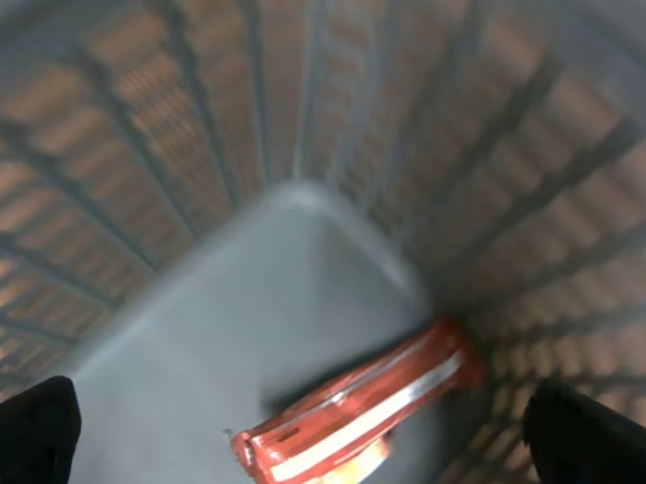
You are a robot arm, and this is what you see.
1. Seen from the camera, which is farther off, pixel (623, 424) or pixel (125, 97)?
Pixel (125, 97), by depth.
2. ok so pixel (466, 265) and pixel (153, 132), which one is further away from the camera in this shot
Pixel (466, 265) is more distant.
3. ok so pixel (353, 283) and pixel (636, 311), which one is further away from the camera in this shot
The more distant is pixel (353, 283).
4. depth of pixel (552, 367)
That's 264mm.
5. Using depth, how far is pixel (153, 132) from pixel (125, 97)?
Roughly 28mm in a straight line.
